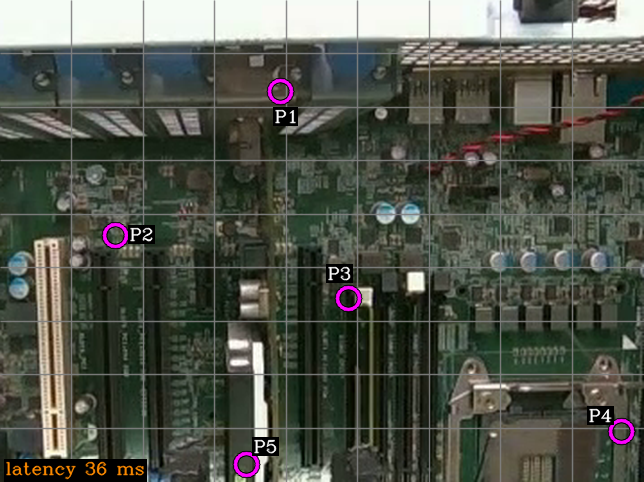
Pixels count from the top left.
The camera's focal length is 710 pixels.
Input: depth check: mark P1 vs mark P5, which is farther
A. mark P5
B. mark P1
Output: A
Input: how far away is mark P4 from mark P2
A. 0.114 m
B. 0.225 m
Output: B
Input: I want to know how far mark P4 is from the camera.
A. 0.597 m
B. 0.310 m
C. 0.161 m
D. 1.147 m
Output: B
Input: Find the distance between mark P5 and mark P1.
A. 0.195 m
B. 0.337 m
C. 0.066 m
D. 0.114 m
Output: D
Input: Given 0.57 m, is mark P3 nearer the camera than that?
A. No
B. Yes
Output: B
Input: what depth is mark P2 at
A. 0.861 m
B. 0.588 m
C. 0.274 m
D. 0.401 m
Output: C
